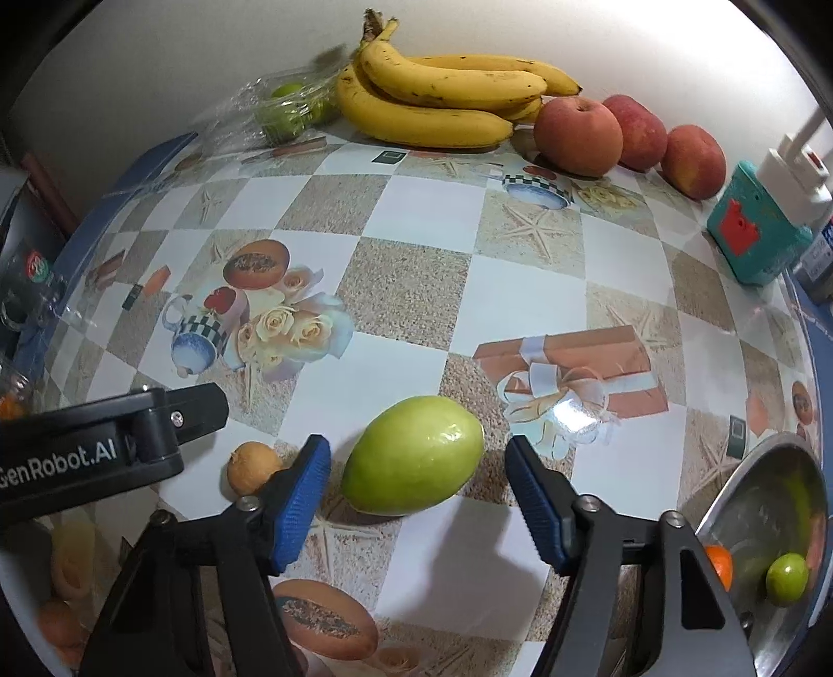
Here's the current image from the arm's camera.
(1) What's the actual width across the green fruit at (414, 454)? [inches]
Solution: Around 1.5 inches across.
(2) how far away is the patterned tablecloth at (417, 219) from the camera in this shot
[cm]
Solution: I'd say 18.4 centimetres.
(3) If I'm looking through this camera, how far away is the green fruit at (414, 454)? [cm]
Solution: 9.6 centimetres from the camera.
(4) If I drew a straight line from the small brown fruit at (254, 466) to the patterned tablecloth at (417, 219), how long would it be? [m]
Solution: ~0.162 metres
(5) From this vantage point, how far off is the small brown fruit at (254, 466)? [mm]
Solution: It's about 112 millimetres away.
